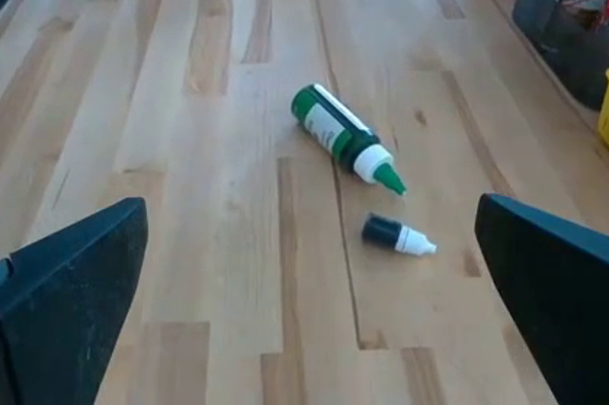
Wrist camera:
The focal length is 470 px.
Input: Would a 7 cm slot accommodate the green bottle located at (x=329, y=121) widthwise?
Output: Yes.
